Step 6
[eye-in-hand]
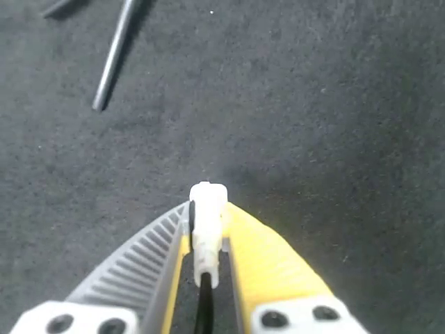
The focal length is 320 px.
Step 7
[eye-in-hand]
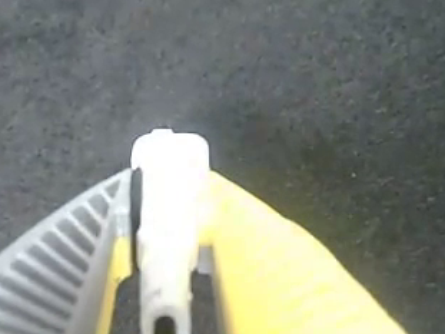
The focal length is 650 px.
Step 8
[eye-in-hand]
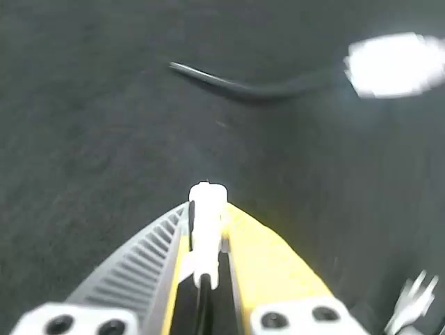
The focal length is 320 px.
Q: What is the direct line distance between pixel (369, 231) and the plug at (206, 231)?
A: 0.200 meters
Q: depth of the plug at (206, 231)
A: 0.122 meters
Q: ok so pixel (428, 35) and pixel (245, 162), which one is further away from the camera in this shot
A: Pixel (428, 35)
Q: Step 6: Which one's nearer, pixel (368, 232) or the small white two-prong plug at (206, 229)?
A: The small white two-prong plug at (206, 229)
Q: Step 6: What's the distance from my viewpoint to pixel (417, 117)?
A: 0.147 meters
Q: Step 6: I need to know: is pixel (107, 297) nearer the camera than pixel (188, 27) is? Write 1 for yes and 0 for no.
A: 1
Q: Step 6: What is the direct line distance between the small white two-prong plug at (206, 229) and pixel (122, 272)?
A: 0.039 meters
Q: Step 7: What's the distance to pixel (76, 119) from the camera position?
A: 0.149 meters
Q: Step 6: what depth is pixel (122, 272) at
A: 0.090 meters
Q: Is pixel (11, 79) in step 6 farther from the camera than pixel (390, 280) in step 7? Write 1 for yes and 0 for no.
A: 0
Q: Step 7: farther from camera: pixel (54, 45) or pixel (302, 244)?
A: Pixel (54, 45)
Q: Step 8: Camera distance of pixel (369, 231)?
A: 0.269 meters
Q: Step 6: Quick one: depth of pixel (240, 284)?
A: 0.088 meters
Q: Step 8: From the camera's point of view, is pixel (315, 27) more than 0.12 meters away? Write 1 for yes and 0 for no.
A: 1
